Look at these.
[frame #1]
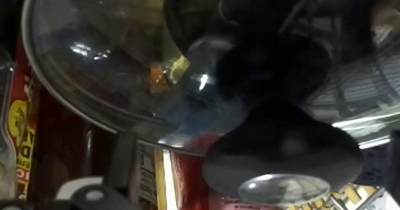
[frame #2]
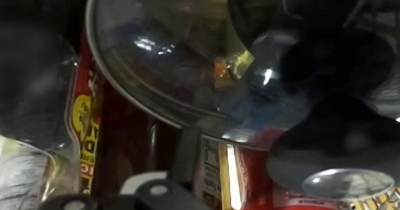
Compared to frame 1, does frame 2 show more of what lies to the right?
no
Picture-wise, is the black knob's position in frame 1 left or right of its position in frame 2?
left
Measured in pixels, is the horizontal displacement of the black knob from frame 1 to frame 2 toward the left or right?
right
